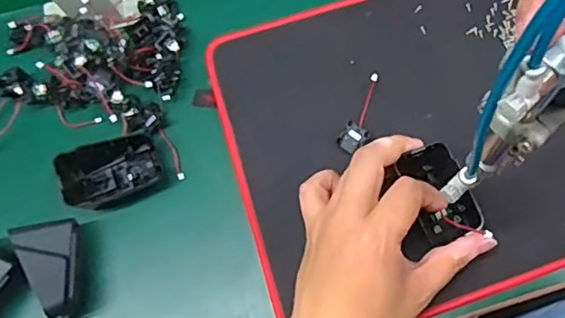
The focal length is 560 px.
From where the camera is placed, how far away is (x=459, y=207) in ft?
1.270

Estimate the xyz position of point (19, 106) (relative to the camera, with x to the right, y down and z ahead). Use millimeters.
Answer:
(-205, -44, 476)

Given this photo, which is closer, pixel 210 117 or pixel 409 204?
pixel 409 204

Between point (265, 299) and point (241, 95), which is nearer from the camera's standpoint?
point (265, 299)

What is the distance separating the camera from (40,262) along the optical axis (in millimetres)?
410

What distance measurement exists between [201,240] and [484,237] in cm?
21.1

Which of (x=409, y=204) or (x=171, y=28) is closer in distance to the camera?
(x=409, y=204)

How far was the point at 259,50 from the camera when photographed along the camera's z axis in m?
0.472

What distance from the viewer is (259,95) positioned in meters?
0.467

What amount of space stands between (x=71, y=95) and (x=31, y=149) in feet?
0.169

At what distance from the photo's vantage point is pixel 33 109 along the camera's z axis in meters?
0.477

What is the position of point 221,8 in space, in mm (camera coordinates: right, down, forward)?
(-52, -132, 490)

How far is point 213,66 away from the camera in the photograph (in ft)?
1.553

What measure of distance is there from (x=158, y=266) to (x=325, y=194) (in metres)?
0.140

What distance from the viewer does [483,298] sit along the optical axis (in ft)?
1.326

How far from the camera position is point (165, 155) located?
46.0 cm

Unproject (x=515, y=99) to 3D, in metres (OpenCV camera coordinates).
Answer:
(0.079, -0.020, 0.179)

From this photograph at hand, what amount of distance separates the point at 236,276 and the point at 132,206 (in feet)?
0.322

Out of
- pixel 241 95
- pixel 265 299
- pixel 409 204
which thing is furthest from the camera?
pixel 241 95

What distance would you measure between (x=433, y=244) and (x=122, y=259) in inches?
9.24

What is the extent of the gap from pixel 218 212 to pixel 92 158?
3.99 inches

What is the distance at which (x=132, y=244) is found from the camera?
0.453 m

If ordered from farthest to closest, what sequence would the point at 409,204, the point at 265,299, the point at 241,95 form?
the point at 241,95 → the point at 265,299 → the point at 409,204
